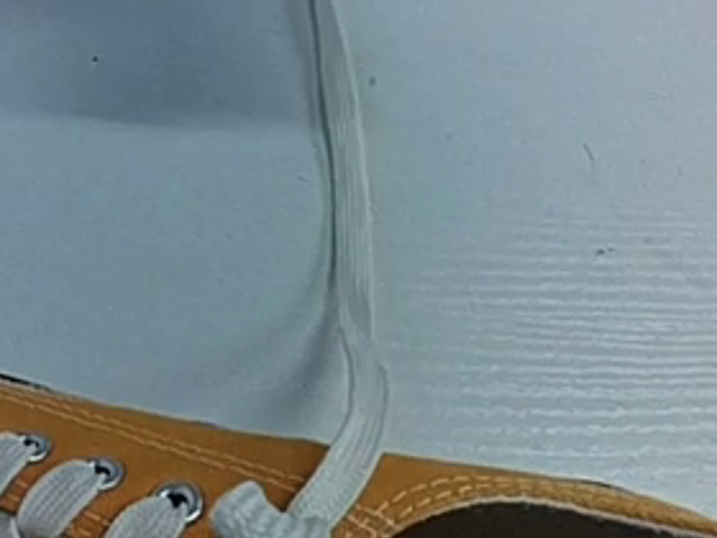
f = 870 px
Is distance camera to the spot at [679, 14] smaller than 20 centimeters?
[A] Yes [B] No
[B] No

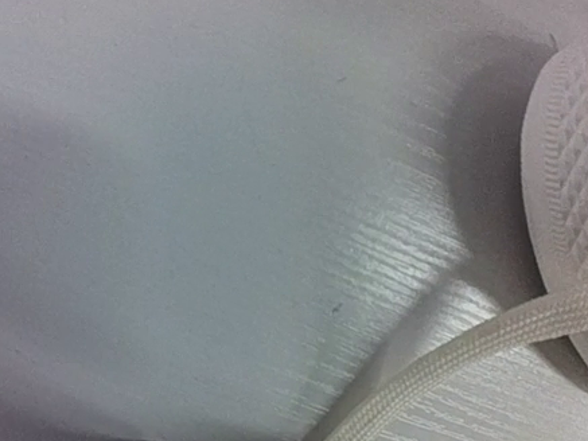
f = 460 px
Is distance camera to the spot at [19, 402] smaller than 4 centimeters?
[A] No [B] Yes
[A] No

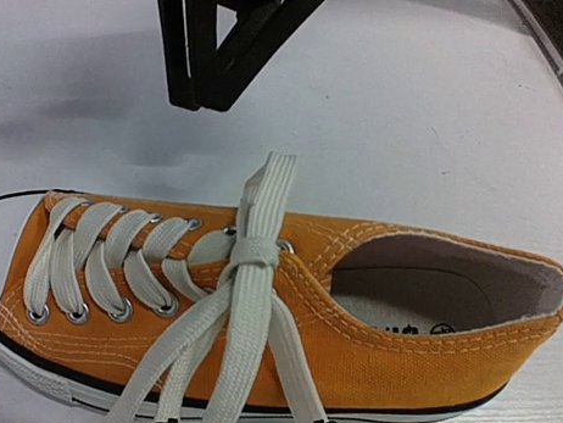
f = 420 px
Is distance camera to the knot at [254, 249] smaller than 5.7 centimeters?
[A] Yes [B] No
[B] No

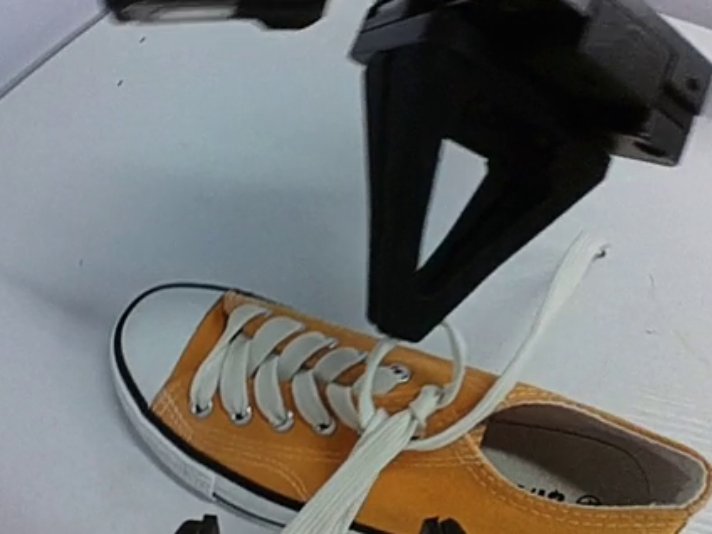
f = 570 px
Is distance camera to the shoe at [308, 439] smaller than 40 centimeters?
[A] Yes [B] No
[A] Yes

